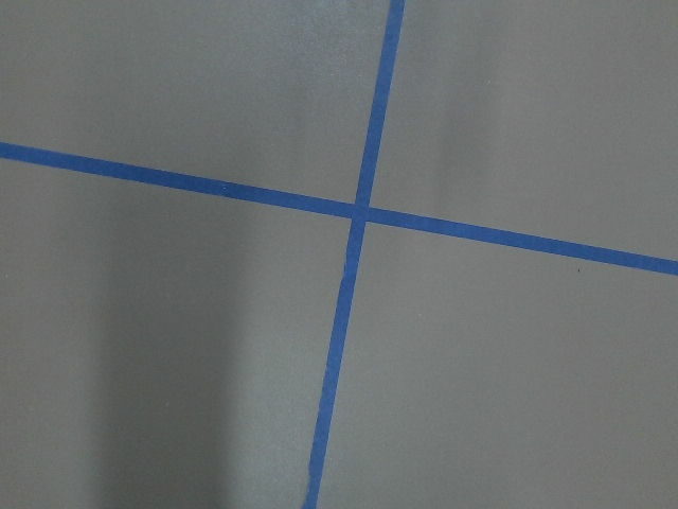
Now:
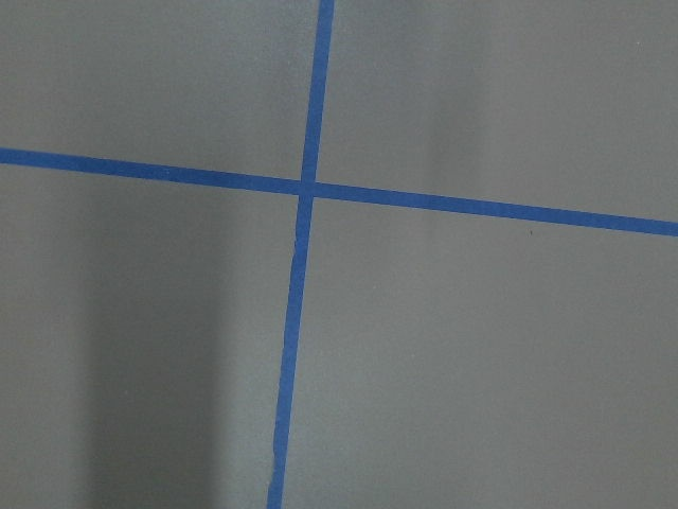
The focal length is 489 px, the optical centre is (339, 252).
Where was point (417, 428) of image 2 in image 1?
[453, 458]
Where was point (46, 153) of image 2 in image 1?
[104, 161]
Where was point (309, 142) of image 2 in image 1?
[365, 167]
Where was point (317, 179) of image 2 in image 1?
[371, 204]
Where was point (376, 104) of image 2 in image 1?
[434, 133]
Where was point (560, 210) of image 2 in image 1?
[608, 249]
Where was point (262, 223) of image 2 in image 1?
[313, 244]
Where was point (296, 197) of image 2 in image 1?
[348, 220]
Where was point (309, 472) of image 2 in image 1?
[343, 495]
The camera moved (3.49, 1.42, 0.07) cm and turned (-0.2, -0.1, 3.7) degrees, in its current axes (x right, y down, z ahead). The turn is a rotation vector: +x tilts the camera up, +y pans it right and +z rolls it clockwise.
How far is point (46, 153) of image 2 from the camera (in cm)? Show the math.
Match in image 1: (104, 161)
Lens distortion: small
With the camera's turn undone = (104, 161) rotated by (0.2, 0.1, -3.7) degrees = (99, 175)
Disparity in x = 99 - 46 = 53 px
Pixels from centre = 99 - 339 = -240 px
Depth = (focal length · move right - pixels from centre · move ahead) / disparity = (489 · 3.49 - (-240) · 0.07) / 53 = (1706.61 - (-16.8)) / 53 = 1723.41 / 53 = 32.5 cm
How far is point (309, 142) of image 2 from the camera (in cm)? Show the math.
Match in image 1: (365, 167)
Lens distortion: small
With the camera's turn undone = (365, 167) rotated by (0.2, 0.1, -3.7) degrees = (360, 164)
Disparity in x = 360 - 309 = 51 px
Pixels from centre = 360 - 339 = 21 px
Depth = (focal length · move right - pixels from centre · move ahead) / disparity = (489 · 3.49 - 21 · 0.07) / 51 = (1706.61 - 1.47) / 51 = 1705.14 / 51 = 33.4 cm
